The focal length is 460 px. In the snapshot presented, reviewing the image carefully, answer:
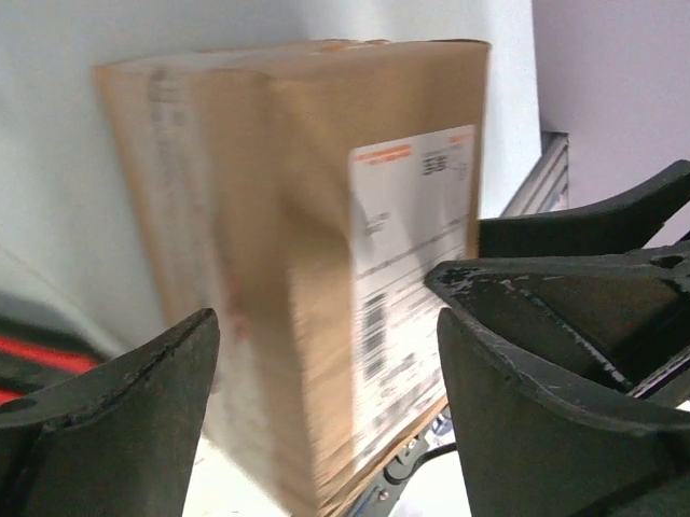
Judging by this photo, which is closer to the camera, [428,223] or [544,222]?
[428,223]

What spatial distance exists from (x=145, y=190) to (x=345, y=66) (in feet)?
0.309

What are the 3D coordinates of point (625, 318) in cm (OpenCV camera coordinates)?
(9.9, 2.1, 16.4)

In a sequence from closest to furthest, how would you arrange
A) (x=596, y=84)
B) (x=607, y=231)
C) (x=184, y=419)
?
(x=184, y=419) → (x=607, y=231) → (x=596, y=84)

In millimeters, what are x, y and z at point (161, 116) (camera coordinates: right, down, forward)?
(-59, -46, 147)

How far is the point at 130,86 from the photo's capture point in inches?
6.05

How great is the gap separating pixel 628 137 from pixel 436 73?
0.470 meters

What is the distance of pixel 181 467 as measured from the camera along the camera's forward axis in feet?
0.366

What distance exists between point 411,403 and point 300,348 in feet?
0.269

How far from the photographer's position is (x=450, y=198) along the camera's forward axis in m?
0.179

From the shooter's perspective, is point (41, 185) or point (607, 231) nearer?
point (41, 185)

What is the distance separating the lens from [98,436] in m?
0.071

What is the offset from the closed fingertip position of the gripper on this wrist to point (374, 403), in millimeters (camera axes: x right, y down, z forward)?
(17, 37, 27)

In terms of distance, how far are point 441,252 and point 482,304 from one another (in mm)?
25

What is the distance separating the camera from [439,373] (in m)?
0.213

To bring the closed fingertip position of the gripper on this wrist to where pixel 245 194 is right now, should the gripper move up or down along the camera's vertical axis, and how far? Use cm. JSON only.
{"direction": "up", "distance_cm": 3.6}

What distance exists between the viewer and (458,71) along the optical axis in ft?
0.530

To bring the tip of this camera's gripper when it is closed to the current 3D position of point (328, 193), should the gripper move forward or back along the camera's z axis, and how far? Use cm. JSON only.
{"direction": "back", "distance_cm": 1.8}

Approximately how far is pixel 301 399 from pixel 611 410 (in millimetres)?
98

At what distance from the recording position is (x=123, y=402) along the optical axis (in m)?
0.079

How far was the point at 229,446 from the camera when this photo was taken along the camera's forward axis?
7.75 inches

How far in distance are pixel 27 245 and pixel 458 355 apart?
15.4 centimetres

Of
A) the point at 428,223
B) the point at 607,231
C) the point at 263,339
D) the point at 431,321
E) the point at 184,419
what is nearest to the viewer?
the point at 184,419

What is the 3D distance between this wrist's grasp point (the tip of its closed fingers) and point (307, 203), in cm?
4.0

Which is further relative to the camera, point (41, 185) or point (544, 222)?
point (544, 222)

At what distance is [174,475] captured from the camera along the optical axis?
0.346 ft

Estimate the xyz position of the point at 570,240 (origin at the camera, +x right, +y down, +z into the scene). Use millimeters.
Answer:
(108, -9, 224)
